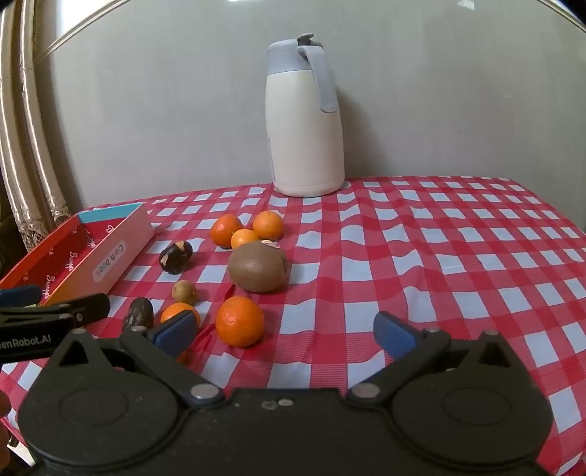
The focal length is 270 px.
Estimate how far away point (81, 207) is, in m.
0.679
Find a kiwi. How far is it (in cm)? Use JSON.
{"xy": [257, 266], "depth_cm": 24.3}
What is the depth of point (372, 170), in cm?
54.3
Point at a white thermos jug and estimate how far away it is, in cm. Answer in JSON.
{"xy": [304, 126], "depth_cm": 38.8}
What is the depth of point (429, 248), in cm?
28.4
